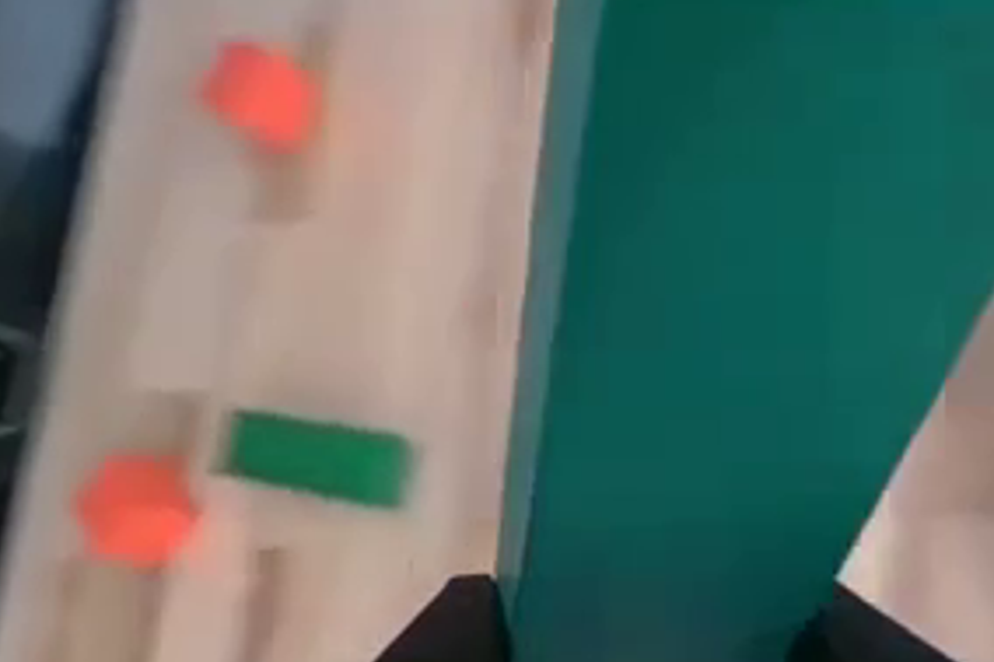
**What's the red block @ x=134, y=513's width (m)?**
About 0.046 meters.

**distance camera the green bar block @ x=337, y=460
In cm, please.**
About 40.1 centimeters.

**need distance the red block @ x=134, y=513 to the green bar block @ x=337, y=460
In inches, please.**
About 3.4 inches.

